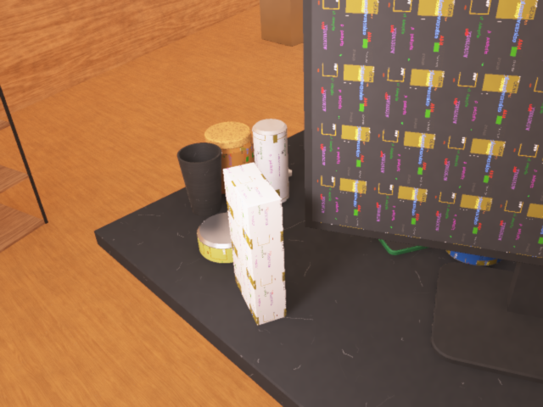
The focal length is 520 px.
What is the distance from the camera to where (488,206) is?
21.35 inches

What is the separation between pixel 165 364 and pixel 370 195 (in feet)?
3.72

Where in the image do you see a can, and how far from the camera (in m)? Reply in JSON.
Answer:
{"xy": [272, 154], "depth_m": 0.791}

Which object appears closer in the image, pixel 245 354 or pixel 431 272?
pixel 245 354

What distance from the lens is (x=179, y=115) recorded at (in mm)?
3012

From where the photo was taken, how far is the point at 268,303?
0.62 m

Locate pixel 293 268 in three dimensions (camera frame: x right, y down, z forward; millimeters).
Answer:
(31, 90, 716)

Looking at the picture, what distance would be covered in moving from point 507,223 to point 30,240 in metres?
1.94

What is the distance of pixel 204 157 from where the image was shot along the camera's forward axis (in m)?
0.83

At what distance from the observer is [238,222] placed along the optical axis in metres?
0.59

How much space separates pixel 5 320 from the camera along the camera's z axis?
1694 millimetres

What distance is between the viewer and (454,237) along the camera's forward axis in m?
0.58

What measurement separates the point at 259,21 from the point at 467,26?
4.49 metres

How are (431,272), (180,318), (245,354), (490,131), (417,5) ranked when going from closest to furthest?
(417,5) → (490,131) → (245,354) → (431,272) → (180,318)

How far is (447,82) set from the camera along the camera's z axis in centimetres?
48.7

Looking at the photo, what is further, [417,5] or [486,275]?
[486,275]

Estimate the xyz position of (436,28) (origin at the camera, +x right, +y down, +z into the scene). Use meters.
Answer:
(0.148, -0.157, 0.465)

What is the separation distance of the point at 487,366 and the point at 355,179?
0.25 m
